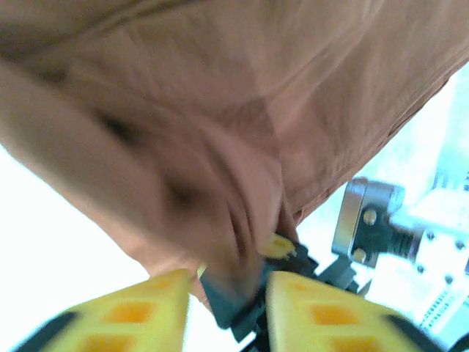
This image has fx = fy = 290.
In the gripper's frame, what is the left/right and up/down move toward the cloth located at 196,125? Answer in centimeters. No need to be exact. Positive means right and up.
-2, 3
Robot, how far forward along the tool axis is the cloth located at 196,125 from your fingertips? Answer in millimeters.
72
